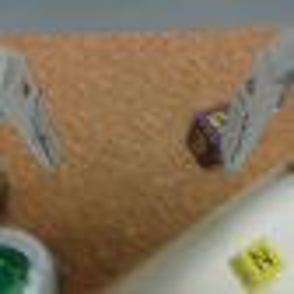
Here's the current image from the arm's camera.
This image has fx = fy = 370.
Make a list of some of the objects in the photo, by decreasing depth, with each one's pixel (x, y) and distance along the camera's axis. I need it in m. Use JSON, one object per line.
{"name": "purple dice", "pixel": [204, 138], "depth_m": 0.284}
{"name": "white green round container", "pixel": [26, 264], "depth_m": 0.206}

